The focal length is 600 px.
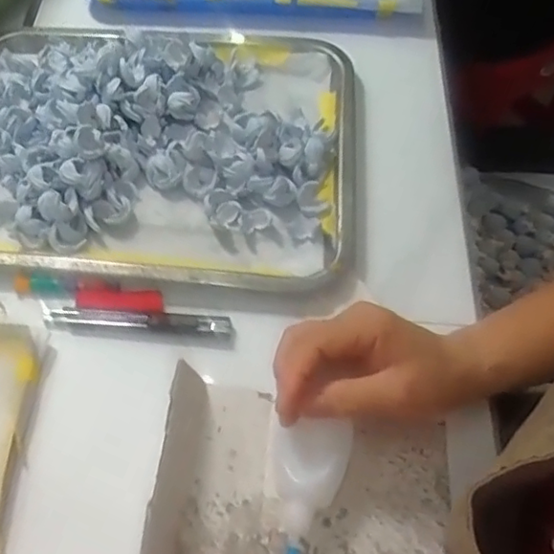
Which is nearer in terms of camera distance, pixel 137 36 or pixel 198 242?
pixel 198 242

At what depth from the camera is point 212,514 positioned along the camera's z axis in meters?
0.373

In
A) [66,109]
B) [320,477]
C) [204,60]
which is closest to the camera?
[320,477]

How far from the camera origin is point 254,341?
0.434m

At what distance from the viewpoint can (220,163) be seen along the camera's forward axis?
0.480 metres

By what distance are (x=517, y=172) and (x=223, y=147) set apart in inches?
24.27

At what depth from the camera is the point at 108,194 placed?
463 millimetres

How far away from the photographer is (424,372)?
35.9cm

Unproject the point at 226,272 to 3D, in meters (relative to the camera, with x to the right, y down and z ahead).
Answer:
(-0.038, -0.004, 0.437)

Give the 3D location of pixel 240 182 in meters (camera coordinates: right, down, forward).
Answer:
(-0.030, -0.076, 0.480)

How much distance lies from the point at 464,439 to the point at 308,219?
0.624 ft

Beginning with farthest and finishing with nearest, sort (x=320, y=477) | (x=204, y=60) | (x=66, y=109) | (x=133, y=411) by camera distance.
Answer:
(x=204, y=60) → (x=66, y=109) → (x=133, y=411) → (x=320, y=477)

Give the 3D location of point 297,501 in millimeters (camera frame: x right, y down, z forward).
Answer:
(10, 129, 361)

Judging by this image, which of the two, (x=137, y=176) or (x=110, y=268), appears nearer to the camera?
(x=110, y=268)

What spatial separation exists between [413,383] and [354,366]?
3.3 cm

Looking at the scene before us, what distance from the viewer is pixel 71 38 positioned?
0.534 m

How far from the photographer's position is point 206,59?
0.519 meters

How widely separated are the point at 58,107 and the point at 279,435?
307 millimetres

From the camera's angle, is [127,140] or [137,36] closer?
[127,140]

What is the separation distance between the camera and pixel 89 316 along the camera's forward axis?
42.7 cm

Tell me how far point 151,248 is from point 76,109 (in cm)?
12.9

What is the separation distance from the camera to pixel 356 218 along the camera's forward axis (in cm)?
47.0

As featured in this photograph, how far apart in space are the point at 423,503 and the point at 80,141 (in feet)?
1.123
